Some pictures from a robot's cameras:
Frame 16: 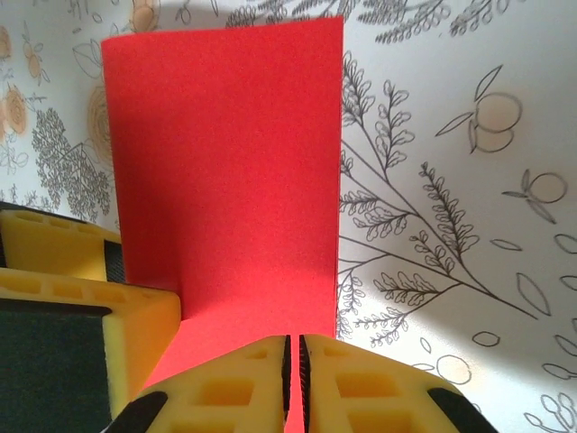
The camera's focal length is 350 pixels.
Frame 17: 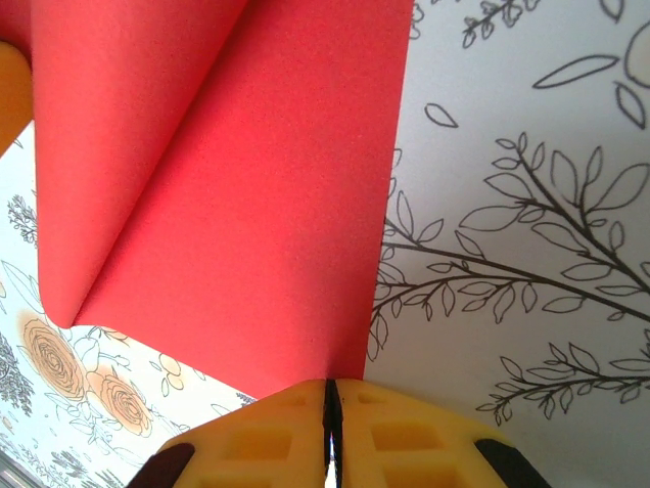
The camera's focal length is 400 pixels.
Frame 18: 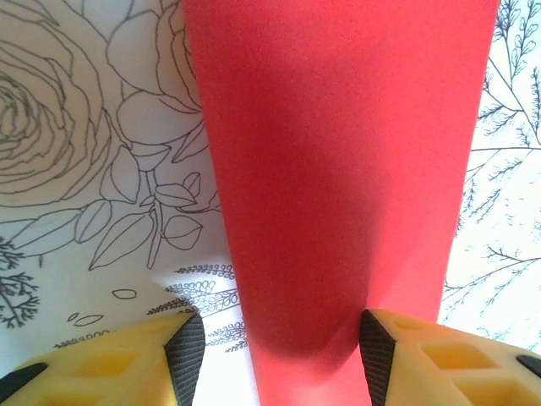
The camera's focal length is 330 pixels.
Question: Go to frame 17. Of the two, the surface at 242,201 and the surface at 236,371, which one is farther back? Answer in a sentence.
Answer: Between the surface at 236,371 and the surface at 242,201, the one that lies farther from the camera is the surface at 236,371.

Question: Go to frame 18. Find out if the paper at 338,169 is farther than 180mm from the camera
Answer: Nope

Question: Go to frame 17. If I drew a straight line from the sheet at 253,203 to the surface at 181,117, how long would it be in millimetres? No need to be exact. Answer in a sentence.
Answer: The sheet at 253,203 and the surface at 181,117 sit about 22mm from each other.

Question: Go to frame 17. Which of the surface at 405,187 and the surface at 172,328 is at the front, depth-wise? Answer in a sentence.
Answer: The surface at 405,187 and the surface at 172,328 differ in depth, and the closer of them is the surface at 405,187.

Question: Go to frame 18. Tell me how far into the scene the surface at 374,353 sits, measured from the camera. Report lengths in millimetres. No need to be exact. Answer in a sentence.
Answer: The z-distance from the camera to the surface at 374,353 is 80mm.

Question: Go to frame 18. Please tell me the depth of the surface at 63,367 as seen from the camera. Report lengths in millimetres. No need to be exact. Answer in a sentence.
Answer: In camera coordinates, the surface at 63,367 has a depth of 61mm.

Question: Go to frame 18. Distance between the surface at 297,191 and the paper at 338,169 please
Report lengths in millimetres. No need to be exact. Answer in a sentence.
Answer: The direct distance between the surface at 297,191 and the paper at 338,169 works out to 12mm.

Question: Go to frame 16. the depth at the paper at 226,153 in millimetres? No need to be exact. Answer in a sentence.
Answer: The paper at 226,153 sits 117mm from the camera.

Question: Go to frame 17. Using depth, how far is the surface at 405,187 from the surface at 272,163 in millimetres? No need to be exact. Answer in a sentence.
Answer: In the real scene, the surface at 405,187 and the surface at 272,163 are separated by 26mm, point to point.

